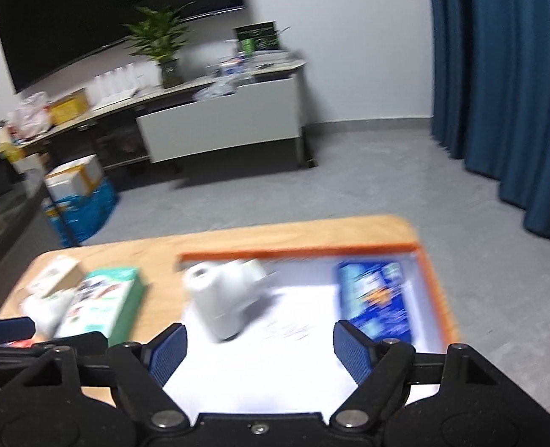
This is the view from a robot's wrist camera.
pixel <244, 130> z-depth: 115 centimeters
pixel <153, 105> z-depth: 116 centimeters
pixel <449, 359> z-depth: 8 centimeters
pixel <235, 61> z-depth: 119 centimeters
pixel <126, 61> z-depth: 130 centimeters
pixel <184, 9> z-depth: 115 centimeters
